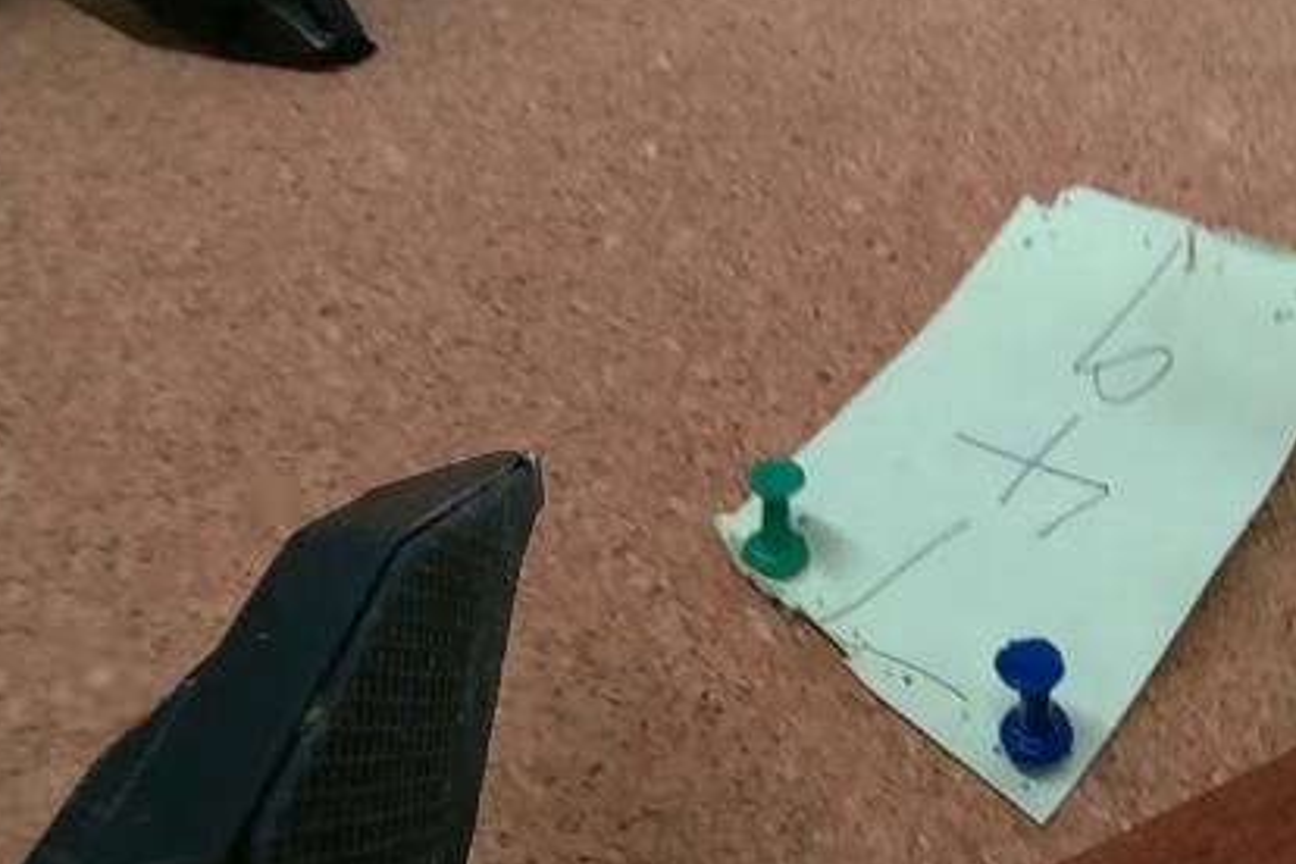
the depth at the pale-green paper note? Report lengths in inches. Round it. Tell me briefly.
In camera coordinates, the pale-green paper note has a depth of 6 in.
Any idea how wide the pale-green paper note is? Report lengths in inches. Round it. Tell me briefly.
For the pale-green paper note, the width is 2 in.
